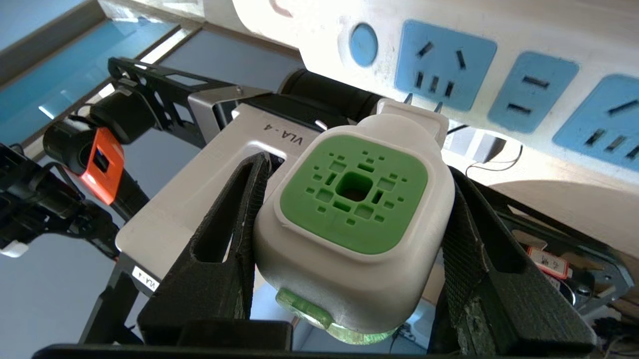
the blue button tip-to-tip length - 19 mm
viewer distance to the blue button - 149 mm
